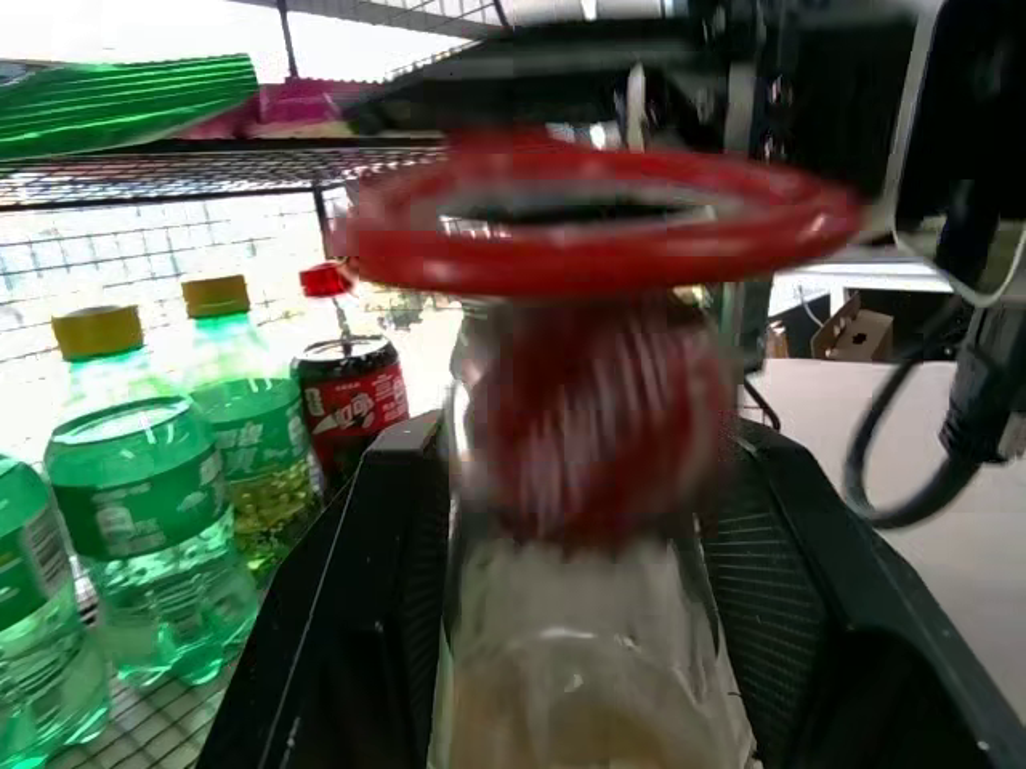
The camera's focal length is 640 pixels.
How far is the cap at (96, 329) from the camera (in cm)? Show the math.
Actual size: about 1.8 cm
Endpoints: (93, 308), (101, 354)
Size in the image = sqrt((101 - 93)^2 + (354 - 308)^2) = 47 px
Depth = focal length * actual size / size in the image = 640 * 1.8 / 47 = 24.5 cm
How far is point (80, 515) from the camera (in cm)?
24.0
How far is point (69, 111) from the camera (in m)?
0.144
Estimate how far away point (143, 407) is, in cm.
25.2
